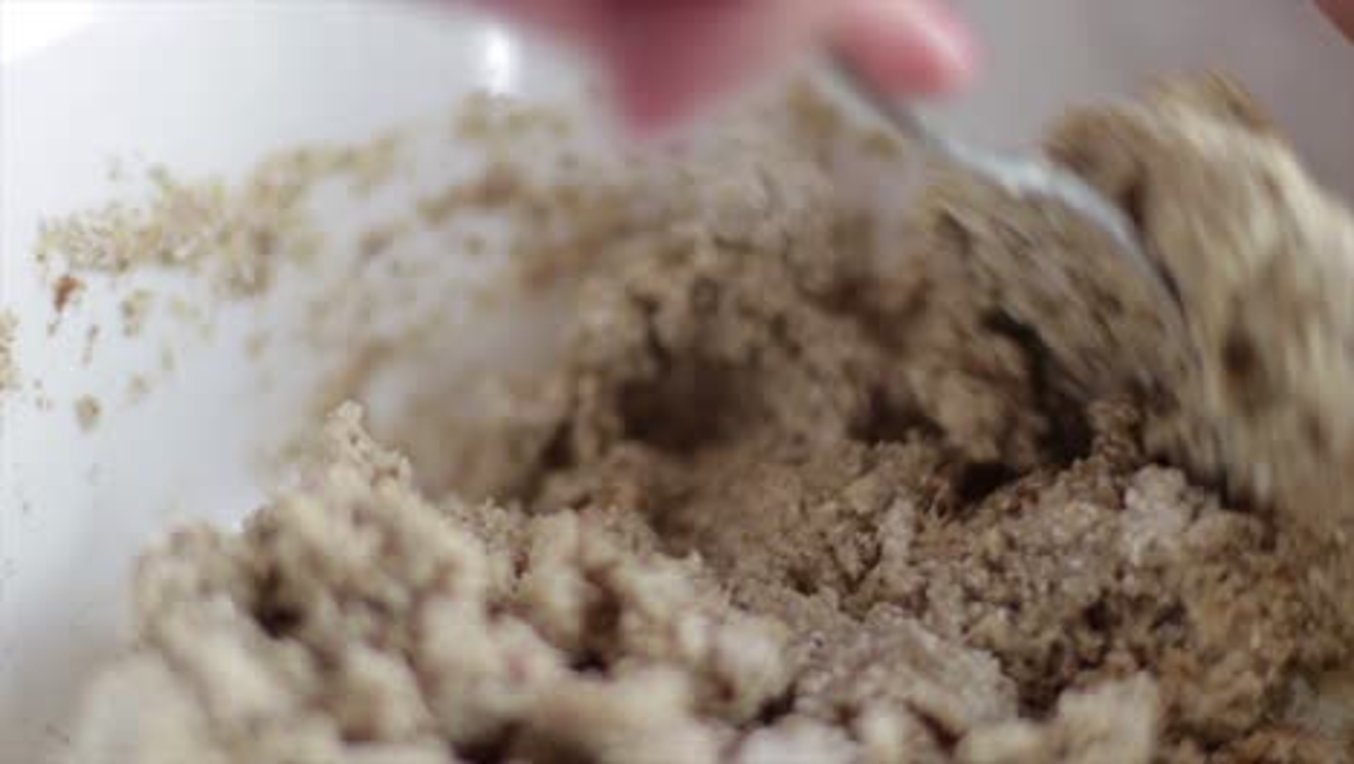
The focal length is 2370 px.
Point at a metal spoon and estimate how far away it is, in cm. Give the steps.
Pixel: (1028, 186)
Endpoints: (828, 59), (1193, 345)
Size in the image = √((1193 - 828)² + (345 - 59)²) = 464 px
Physical size ≈ 9.5 cm
Depth = focal length · physical size / size in the image = 2370 · 9.5 / 464 = 48.5 cm
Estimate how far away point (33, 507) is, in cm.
52.5
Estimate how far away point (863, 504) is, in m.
0.521
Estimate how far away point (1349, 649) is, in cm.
49.0
